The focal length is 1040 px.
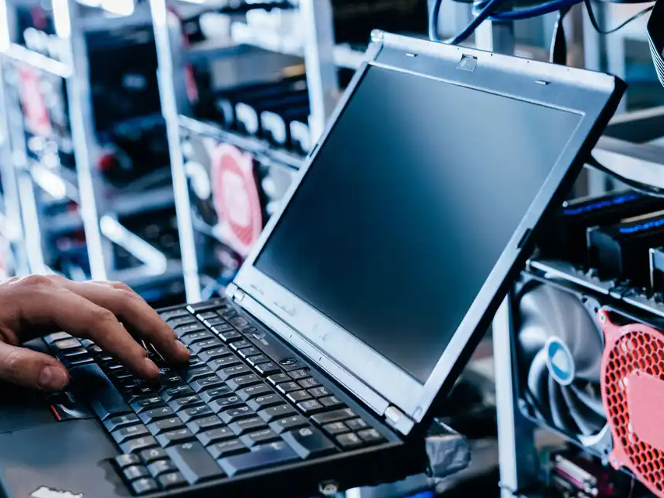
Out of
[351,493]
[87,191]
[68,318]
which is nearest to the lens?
[68,318]

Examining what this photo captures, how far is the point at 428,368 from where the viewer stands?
0.73 metres

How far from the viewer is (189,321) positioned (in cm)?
96

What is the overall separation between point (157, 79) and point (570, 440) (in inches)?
65.2

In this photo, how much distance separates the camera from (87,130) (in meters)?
2.35

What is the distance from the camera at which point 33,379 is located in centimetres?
80

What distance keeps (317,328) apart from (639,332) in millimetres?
262

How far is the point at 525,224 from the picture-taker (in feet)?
2.30

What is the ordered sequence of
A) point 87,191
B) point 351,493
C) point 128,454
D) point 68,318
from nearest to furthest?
point 128,454, point 68,318, point 351,493, point 87,191

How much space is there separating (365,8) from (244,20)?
1.17ft

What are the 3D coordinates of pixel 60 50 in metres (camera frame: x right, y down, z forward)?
(-0.63, -0.46, 2.37)

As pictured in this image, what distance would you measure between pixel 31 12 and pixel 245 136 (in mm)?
1390

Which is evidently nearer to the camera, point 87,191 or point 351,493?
point 351,493

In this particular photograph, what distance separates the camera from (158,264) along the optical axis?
2348 mm

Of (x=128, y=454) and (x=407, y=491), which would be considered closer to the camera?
(x=128, y=454)

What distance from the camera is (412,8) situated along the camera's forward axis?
162cm

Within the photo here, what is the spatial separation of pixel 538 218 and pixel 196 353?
0.33 metres

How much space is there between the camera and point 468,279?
734 mm

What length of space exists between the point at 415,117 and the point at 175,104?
1040mm

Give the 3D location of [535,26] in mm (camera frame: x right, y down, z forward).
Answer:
(304, -334, 1559)

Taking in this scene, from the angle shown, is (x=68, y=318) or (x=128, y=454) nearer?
(x=128, y=454)

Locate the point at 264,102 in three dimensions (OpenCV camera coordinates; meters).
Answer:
(-0.11, -0.23, 1.63)

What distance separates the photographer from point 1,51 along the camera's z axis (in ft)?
9.00
